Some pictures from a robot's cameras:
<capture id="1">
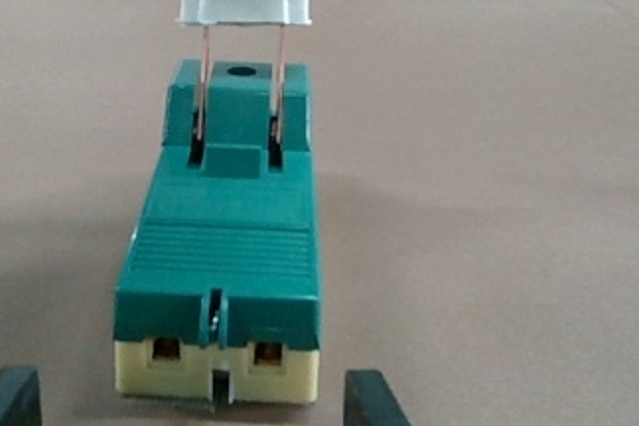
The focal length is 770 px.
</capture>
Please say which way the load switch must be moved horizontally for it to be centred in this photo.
right
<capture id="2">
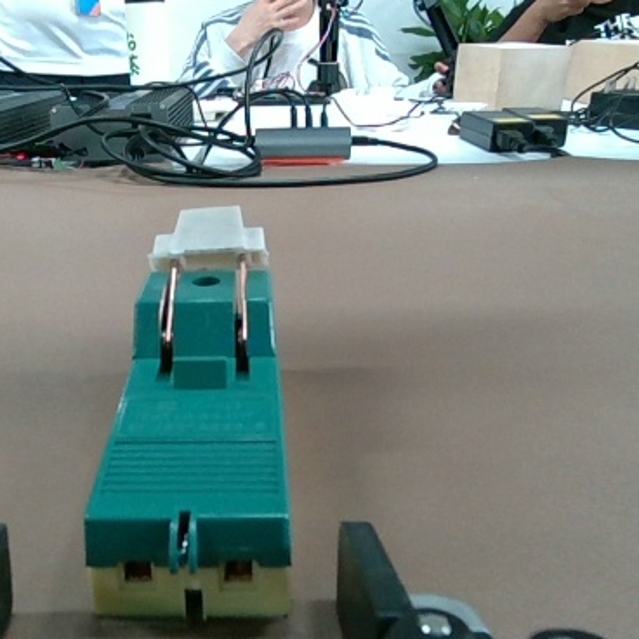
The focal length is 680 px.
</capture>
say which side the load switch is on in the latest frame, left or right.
left
